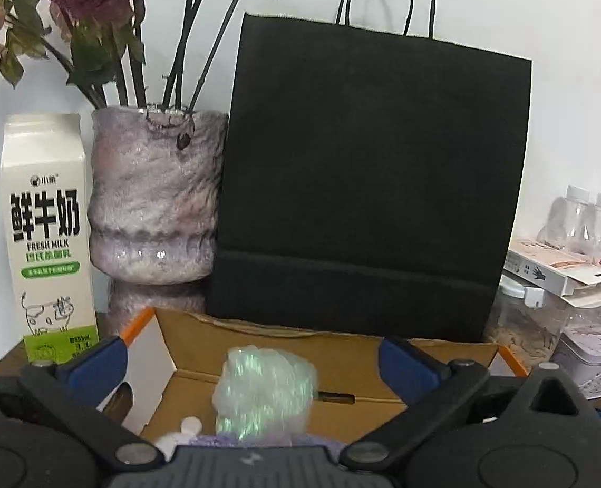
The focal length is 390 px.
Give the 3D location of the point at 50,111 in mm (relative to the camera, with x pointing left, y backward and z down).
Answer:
(300, -390, -164)

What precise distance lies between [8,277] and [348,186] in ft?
1.587

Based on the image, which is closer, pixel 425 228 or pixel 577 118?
pixel 425 228

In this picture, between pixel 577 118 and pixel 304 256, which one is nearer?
pixel 304 256

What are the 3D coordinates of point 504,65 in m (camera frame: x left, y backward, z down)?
(-0.175, -0.274, -0.147)

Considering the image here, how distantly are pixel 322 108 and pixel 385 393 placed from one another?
25.8cm

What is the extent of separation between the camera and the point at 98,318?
34.9cm

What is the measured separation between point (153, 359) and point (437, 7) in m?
0.463

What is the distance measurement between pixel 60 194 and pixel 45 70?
0.240 metres

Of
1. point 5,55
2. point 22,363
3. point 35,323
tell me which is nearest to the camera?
point 5,55

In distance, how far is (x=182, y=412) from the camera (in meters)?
0.299

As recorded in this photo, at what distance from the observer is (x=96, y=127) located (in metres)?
0.292

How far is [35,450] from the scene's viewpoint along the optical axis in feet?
0.159

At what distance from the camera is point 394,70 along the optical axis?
0.289m

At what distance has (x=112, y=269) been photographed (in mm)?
307

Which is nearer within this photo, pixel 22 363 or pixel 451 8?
pixel 22 363

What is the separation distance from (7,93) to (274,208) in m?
0.397

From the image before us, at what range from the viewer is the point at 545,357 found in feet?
1.190

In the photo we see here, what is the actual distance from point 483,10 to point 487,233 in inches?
10.72

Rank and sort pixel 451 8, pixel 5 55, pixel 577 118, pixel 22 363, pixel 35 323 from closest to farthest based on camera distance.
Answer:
pixel 5 55 < pixel 35 323 < pixel 22 363 < pixel 451 8 < pixel 577 118

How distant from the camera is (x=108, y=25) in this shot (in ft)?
0.726

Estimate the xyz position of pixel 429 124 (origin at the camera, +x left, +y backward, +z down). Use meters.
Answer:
(-0.106, -0.296, -0.095)

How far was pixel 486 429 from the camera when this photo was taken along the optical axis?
65mm
